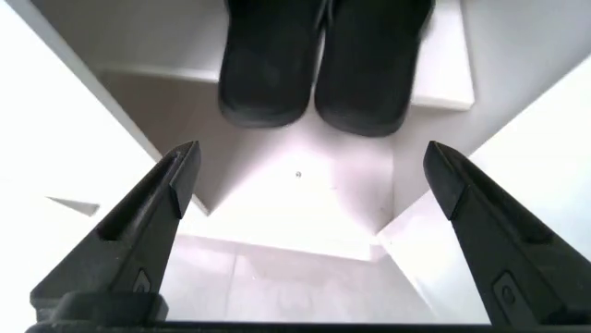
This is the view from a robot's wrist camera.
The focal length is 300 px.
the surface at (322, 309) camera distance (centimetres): 44.1
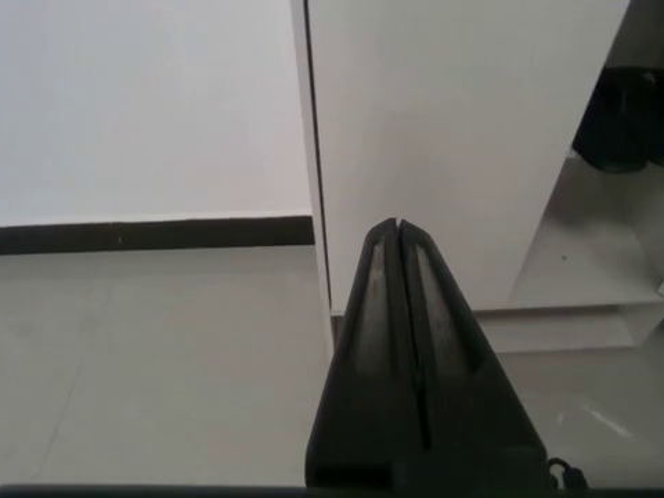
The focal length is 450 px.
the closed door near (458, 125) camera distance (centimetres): 35.4
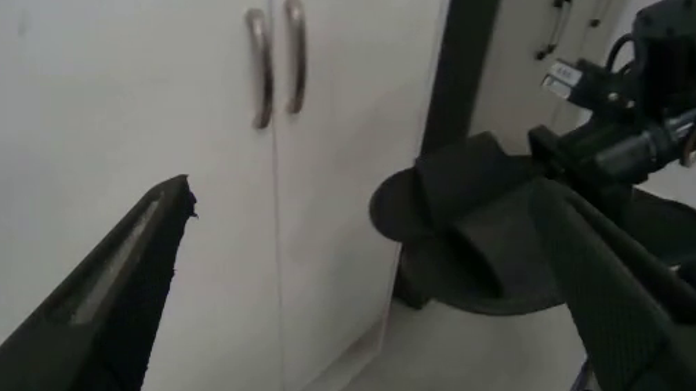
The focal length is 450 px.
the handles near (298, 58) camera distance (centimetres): 30.3
